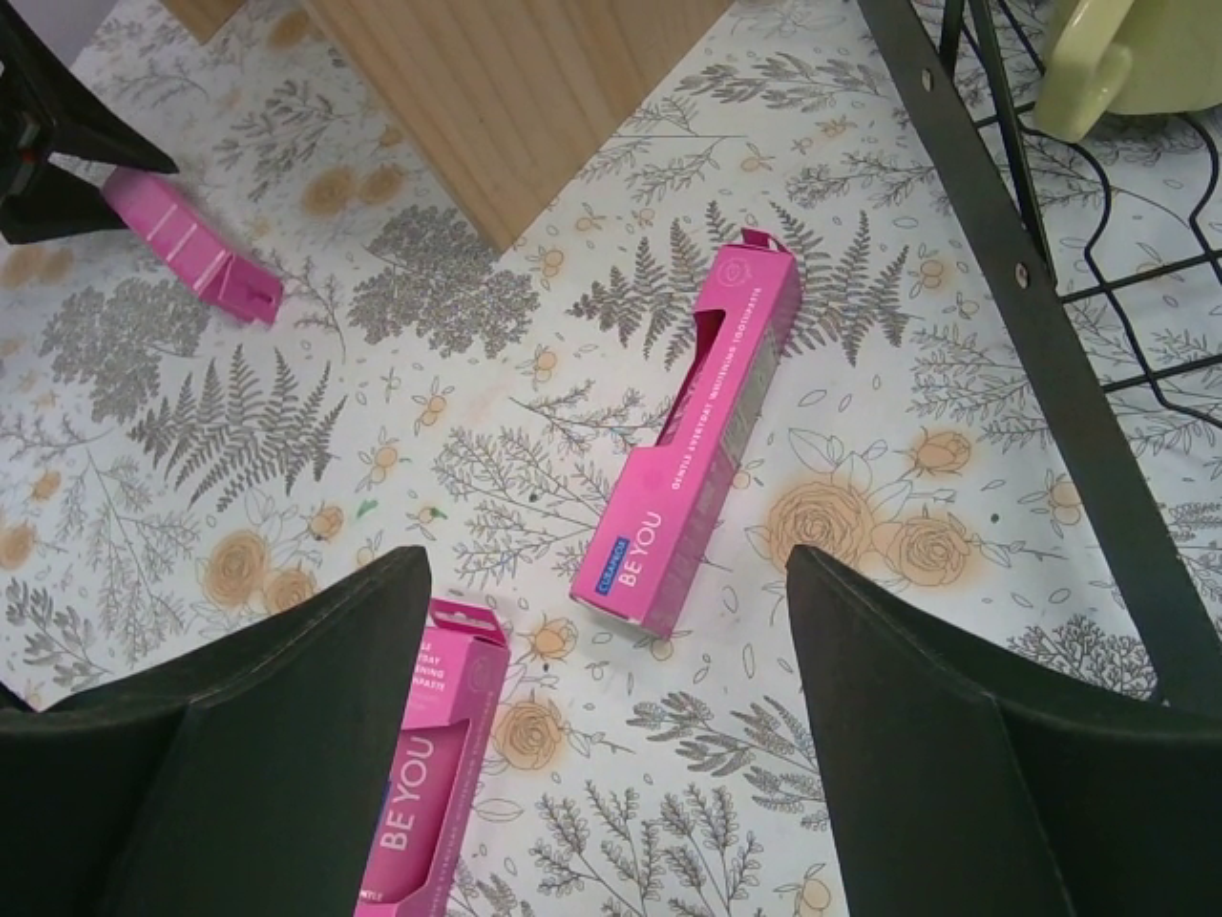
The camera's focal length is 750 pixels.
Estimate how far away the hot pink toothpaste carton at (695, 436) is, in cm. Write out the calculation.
Physical span ≈ 16.0 cm
Opposite edges: (618, 616), (779, 245)
Span in pixels = sqrt((779 - 618)^2 + (616 - 245)^2) = 404 px
Distance = focal length * physical span / span in pixels = 750 * 16.0 / 404 = 29.7 cm
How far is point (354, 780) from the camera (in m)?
0.107
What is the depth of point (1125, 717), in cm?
6.7
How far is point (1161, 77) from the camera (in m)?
0.264
